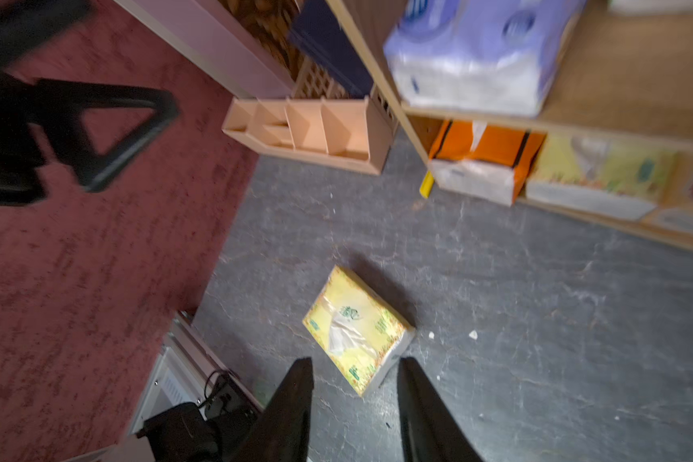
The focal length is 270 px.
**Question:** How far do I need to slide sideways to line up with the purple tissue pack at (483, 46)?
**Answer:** Close to 2.9 in right.

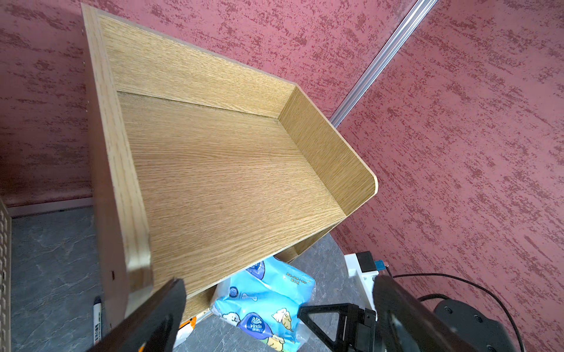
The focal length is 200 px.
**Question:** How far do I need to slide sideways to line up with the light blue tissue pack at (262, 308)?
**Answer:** Close to 1.0 in left.

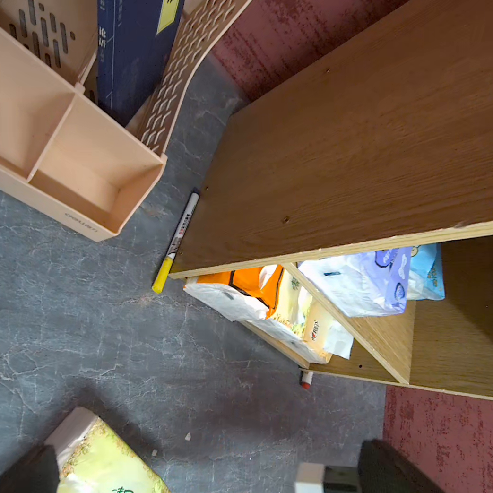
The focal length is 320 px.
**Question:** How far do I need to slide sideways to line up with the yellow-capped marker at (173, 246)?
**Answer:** Close to 1.7 in left.

